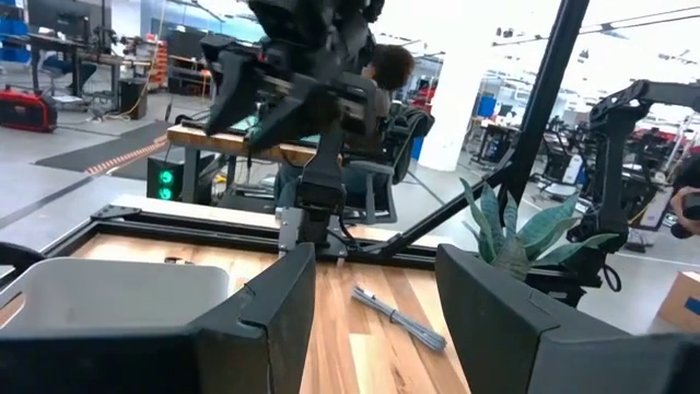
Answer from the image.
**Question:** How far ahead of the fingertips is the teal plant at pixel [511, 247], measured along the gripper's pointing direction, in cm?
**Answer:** 32.6 cm

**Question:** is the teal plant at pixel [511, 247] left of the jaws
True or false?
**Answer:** False

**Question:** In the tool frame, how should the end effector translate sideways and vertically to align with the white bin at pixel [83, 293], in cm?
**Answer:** Left by 30.6 cm; down by 17.3 cm

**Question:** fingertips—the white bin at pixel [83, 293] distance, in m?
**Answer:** 0.420 m

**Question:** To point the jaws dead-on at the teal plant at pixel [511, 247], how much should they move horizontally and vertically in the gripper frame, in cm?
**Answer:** Right by 20.1 cm; down by 16.6 cm

